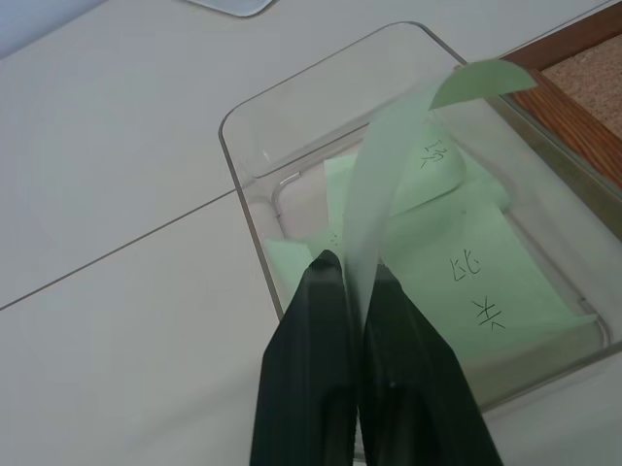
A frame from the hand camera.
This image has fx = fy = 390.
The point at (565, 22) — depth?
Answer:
0.203 meters
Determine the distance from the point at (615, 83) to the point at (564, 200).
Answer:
0.067 meters
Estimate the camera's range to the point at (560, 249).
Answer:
0.150 meters
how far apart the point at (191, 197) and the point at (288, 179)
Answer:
0.061 meters
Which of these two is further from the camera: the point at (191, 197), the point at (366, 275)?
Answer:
the point at (191, 197)
